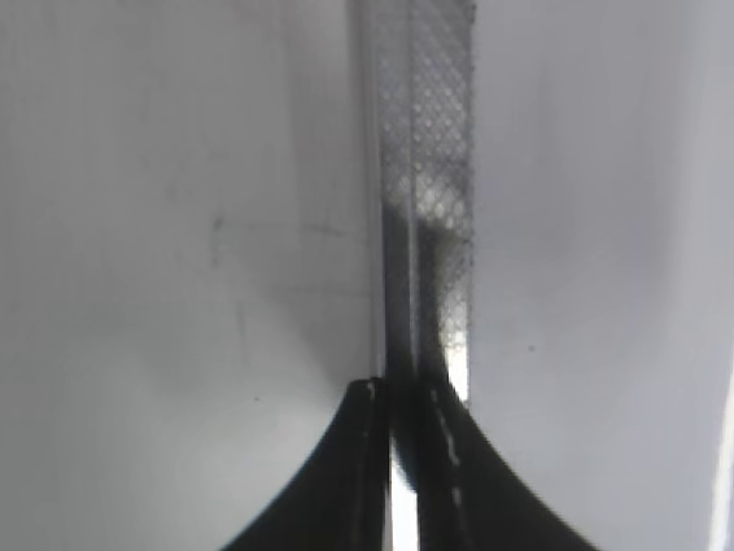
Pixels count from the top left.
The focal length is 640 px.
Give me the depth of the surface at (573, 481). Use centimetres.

Approximately 13.1 centimetres

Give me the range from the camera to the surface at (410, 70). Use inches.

Approximately 4.0 inches

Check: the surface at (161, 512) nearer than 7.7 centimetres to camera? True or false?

False

